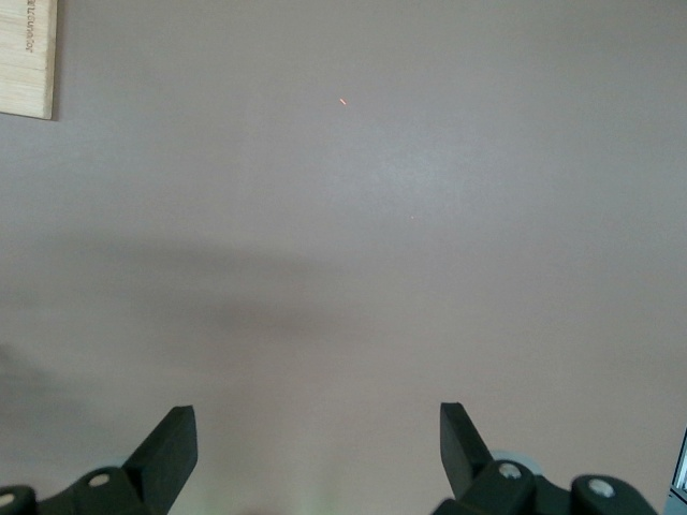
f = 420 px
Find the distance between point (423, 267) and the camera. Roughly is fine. 0.63 metres
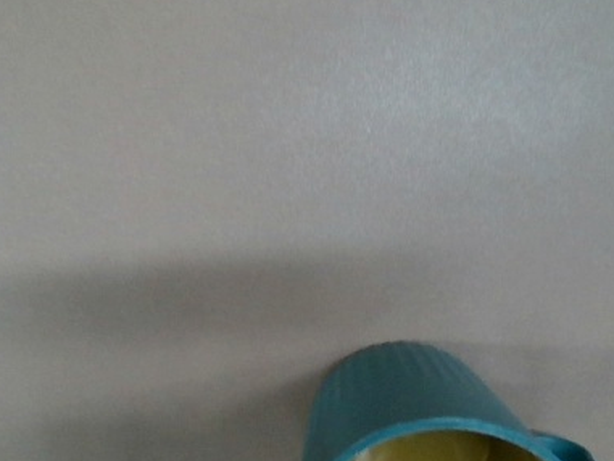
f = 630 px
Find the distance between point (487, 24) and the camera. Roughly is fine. 0.23 metres
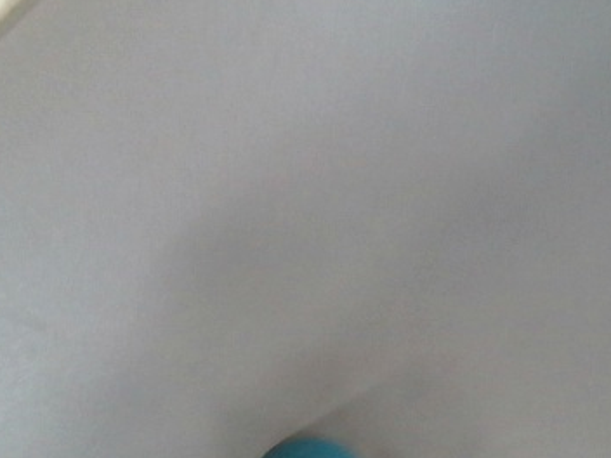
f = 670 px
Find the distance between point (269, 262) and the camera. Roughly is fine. 0.39 metres
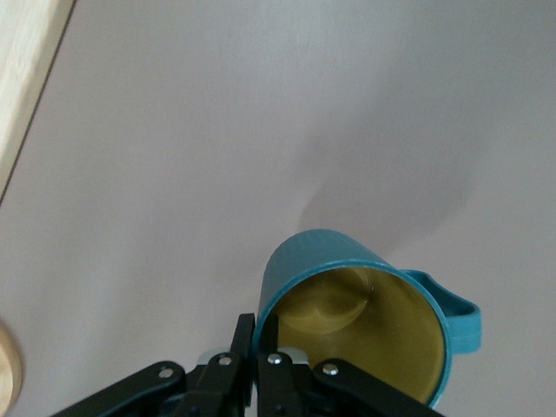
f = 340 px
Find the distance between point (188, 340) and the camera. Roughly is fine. 0.30 metres
